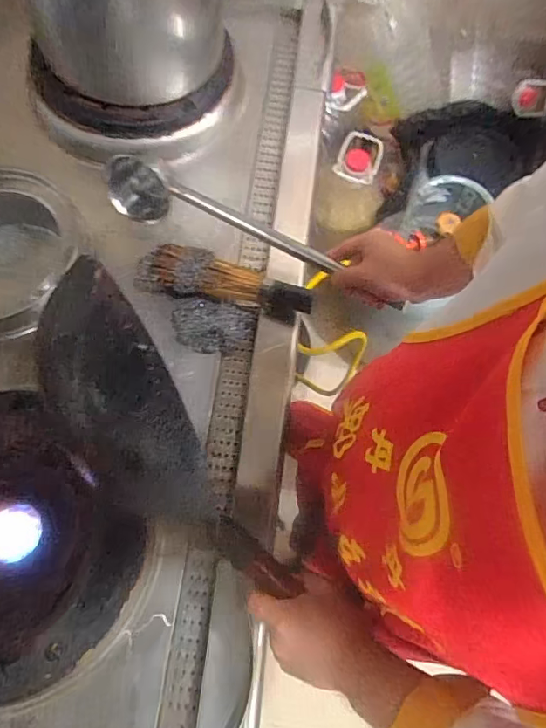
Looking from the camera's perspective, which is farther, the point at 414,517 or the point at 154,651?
the point at 154,651

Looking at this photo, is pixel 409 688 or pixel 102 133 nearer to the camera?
pixel 409 688

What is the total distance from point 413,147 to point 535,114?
32.8 centimetres

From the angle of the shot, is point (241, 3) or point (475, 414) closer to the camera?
point (475, 414)

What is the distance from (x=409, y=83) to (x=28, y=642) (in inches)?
61.32

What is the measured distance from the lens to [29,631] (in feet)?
2.091

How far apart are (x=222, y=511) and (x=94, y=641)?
242 millimetres

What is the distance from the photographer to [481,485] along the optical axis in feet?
0.917

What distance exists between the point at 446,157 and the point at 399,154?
0.135 metres

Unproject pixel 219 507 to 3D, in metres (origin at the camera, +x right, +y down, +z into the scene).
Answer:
(-0.084, 0.225, 0.771)

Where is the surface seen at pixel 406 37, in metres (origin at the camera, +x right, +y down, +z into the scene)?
(0.359, -0.873, 1.317)

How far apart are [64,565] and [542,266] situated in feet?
2.549

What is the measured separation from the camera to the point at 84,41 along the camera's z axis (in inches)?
37.12

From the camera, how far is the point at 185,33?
1025 millimetres

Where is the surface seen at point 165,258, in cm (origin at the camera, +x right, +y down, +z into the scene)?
(-18.9, -18.4, 86.1)

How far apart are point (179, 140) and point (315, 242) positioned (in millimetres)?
651

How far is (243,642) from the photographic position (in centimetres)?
68.8

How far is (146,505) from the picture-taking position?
751mm

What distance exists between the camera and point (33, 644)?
0.639 m

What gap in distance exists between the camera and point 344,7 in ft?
4.408

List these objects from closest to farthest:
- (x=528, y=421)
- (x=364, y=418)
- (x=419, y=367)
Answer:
(x=528, y=421)
(x=419, y=367)
(x=364, y=418)

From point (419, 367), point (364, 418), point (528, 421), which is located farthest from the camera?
point (364, 418)

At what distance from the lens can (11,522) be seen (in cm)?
76.5
